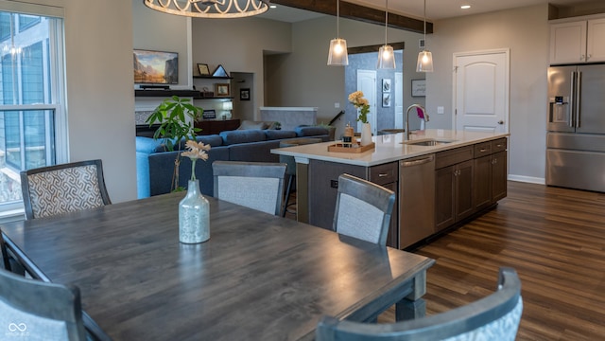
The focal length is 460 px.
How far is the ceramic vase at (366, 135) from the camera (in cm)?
397.7
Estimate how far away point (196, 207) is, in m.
1.75
